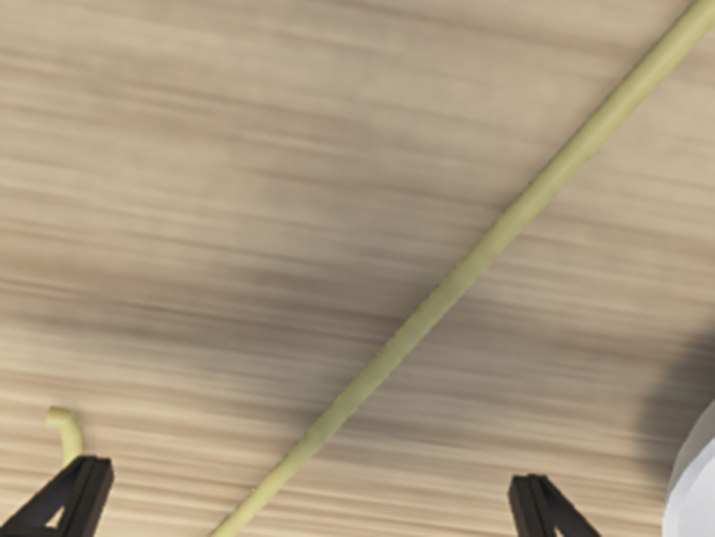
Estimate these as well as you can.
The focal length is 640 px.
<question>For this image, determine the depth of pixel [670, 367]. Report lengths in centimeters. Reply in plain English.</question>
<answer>Along the camera's viewing axis, pixel [670, 367] is 14.1 cm out.</answer>
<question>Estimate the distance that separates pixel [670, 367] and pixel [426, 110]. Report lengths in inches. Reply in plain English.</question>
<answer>The estimated distance from pixel [426, 110] to pixel [670, 367] is 3.2 in.</answer>
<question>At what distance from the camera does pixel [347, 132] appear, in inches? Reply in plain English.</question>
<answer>From where the picture was taken, pixel [347, 132] is about 4.2 in away.</answer>
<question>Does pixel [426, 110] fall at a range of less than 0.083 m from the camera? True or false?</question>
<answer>false</answer>
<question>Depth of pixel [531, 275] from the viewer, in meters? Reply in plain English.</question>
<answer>The camera sees pixel [531, 275] at a depth of 0.125 m.</answer>
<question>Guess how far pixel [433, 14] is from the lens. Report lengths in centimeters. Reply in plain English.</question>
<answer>In this image, the depth of pixel [433, 14] is roughly 9.5 cm.</answer>
